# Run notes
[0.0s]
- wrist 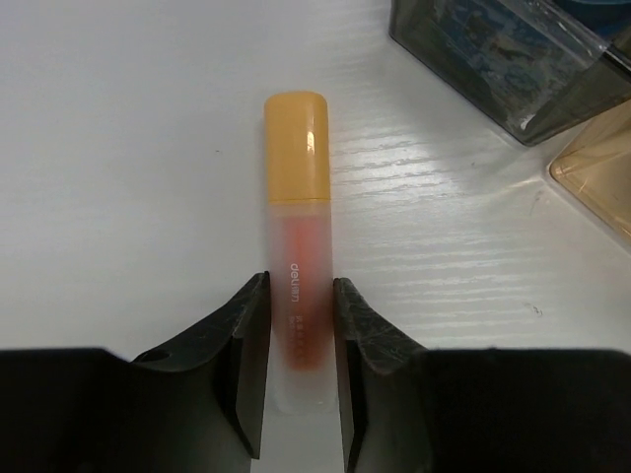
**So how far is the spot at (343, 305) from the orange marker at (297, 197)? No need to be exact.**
Roughly 2 inches.

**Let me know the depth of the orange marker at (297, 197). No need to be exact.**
Roughly 5 inches.

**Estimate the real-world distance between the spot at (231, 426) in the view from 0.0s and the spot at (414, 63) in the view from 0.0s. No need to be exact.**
Roughly 6 inches.

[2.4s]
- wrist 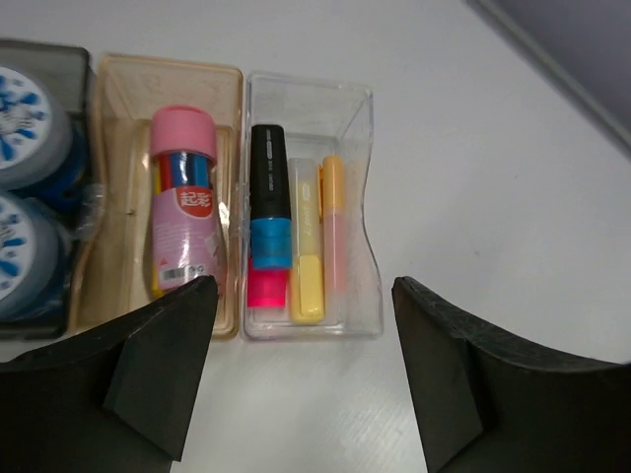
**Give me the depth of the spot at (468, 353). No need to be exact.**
Roughly 3 inches.

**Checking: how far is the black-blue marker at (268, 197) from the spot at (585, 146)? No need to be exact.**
Roughly 12 inches.

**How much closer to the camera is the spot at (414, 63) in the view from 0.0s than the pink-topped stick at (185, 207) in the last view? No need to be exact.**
3 inches.

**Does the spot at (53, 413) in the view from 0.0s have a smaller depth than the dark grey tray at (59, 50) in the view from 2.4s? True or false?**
True.

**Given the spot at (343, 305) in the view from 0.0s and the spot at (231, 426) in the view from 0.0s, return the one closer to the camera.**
The spot at (231, 426) in the view from 0.0s.

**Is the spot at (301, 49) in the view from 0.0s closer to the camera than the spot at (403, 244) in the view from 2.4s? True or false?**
True.

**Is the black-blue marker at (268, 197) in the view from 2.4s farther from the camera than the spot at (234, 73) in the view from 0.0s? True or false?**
True.

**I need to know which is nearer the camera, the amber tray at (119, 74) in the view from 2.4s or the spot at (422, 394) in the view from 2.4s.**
The spot at (422, 394) in the view from 2.4s.

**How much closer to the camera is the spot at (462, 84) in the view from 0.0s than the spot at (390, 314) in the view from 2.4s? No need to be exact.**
6 inches.

